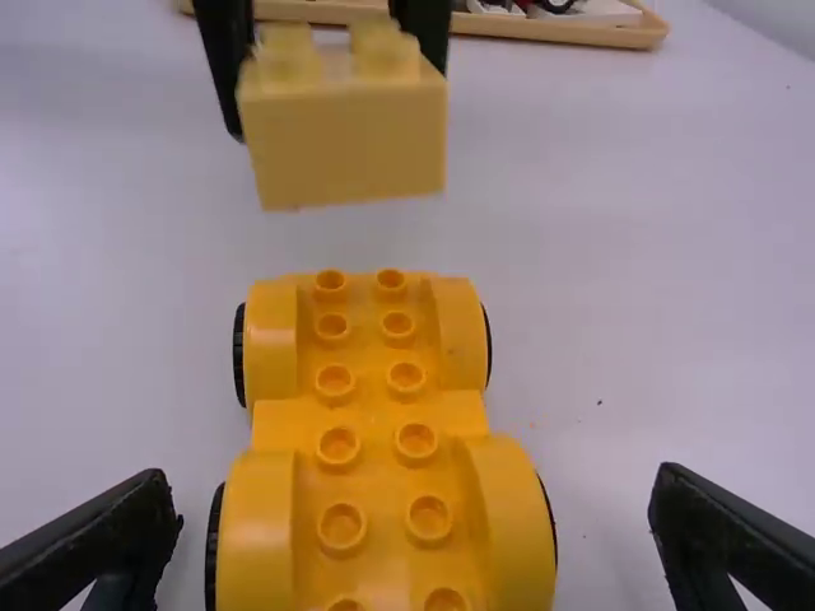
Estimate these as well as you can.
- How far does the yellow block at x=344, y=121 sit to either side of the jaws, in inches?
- 0.4 inches left
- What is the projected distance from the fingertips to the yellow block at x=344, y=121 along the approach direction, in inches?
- ~0.4 inches
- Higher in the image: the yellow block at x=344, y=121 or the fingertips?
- the yellow block at x=344, y=121
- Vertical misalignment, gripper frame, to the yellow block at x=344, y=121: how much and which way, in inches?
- 2.6 inches up
